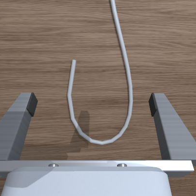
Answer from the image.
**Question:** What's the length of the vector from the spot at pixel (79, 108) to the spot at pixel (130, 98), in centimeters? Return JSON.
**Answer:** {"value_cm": 9.1}

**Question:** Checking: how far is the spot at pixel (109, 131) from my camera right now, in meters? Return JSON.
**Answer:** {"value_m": 0.313}

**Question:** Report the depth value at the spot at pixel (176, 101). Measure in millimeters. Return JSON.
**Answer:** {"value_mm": 308}

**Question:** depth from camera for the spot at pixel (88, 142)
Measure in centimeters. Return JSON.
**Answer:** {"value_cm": 31.5}

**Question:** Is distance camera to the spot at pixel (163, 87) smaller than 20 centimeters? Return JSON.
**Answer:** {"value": false}

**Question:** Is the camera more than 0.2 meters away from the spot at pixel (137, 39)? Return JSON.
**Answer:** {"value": true}

